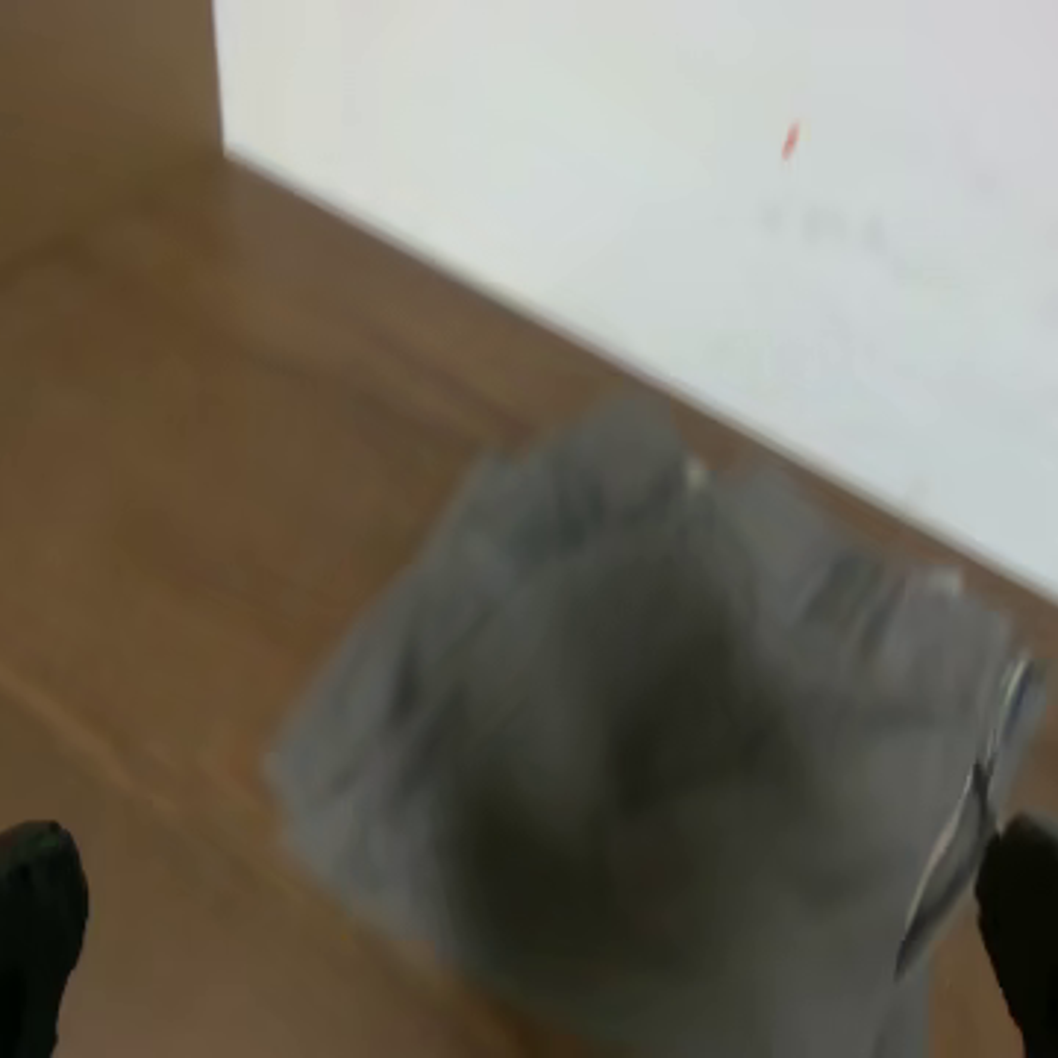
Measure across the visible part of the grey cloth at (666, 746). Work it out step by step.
Physical size ≈ 25.3 cm
Edge pixels: (388, 592), (951, 905)
Apparent size = √((951 − 388)² + (905 − 592)²) = 644 px
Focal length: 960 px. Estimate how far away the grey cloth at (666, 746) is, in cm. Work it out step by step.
Depth = focal length × physical size ÷ apparent size = 960 × 25.3 ÷ 644 = 37.7 cm
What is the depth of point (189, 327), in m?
0.537
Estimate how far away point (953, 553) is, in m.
0.536
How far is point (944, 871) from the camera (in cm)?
35.9
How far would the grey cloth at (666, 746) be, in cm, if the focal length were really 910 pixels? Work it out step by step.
Depth = focal length × physical size ÷ apparent size = 910 × 25.3 ÷ 644 = 35.8 cm
